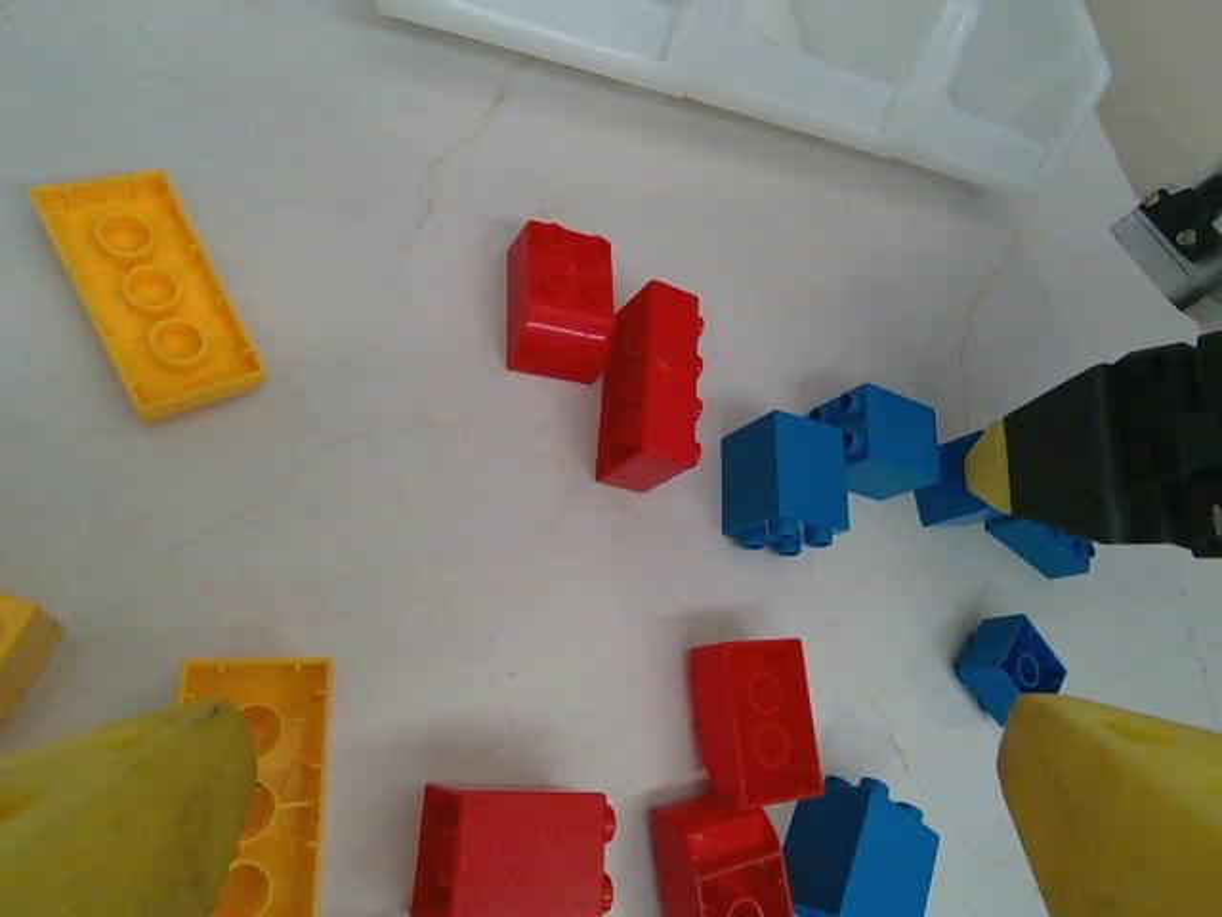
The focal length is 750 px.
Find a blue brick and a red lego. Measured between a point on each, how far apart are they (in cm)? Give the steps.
Blue brick: at (783, 463), depth ~ 25.3 cm
Red lego: at (562, 287), depth ~ 24.4 cm
Gap across the image ~ 9.3 cm
Depth gap = 25.3 - 24.4 = 0.9 cm
Straight-line distance = sqrt(gap across the image**2 + depth gap**2) = sqrt(9.3**2 + 0.9**2) = 9.3 cm
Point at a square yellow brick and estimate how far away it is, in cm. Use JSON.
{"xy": [31, 631], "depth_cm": 14.3}
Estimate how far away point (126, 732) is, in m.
0.084
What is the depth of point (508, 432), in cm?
24.3
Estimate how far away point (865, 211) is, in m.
0.377
